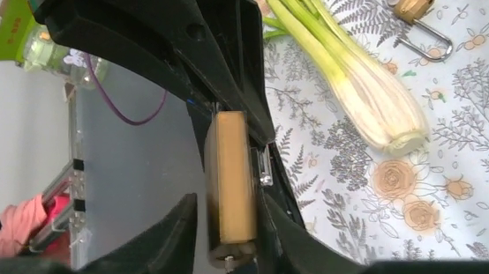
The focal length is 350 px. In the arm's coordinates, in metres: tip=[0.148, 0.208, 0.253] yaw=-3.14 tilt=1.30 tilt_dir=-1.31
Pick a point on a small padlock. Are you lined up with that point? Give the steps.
Small padlock: at (410, 5)
Going straight down, the gripper lands at: (407, 239)
Offset right in the picture ≈ 0.044 m
Offset up in the picture ≈ 0.228 m
Picture right, in the arm's axes = (cos(yaw), sin(yaw)) = (cos(-3.14), sin(-3.14)) = (-1.000, -0.002)
Picture up, in the arm's axes = (-sin(yaw), cos(yaw)) = (0.002, -1.000)
Move = offset right × picture right + offset up × picture up = 0.044 × (-1.000, -0.002) + 0.228 × (0.002, -1.000) = (-0.044, -0.228) m
New position = tip + move = (0.148, 0.208) + (-0.044, -0.228) = (0.104, -0.020) m
Distance to move = √((-0.044)² + (-0.228)²) = 0.232 m
Lined up (within 0.02 m)? 0.232 ≥ 0.02, so no
